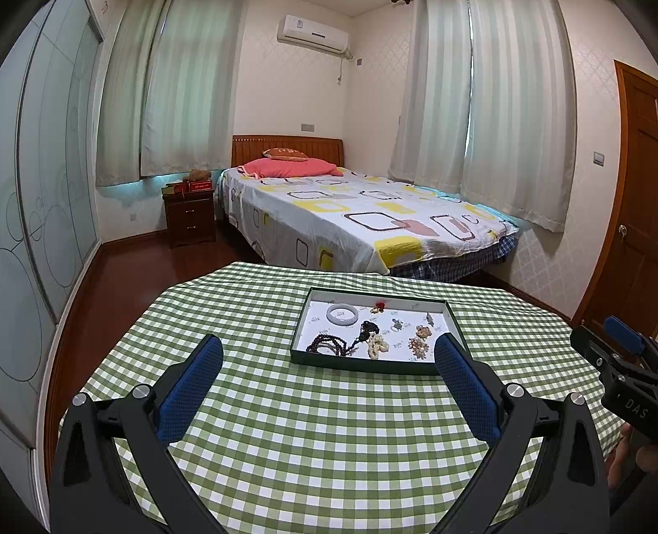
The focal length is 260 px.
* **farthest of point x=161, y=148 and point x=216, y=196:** point x=216, y=196
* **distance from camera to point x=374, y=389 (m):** 0.4
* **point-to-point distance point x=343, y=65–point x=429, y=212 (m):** 2.5
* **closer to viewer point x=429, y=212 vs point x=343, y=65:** point x=429, y=212
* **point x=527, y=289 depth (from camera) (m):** 1.5
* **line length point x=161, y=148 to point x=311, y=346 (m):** 2.3
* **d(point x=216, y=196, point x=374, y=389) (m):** 2.4
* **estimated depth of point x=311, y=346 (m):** 0.5
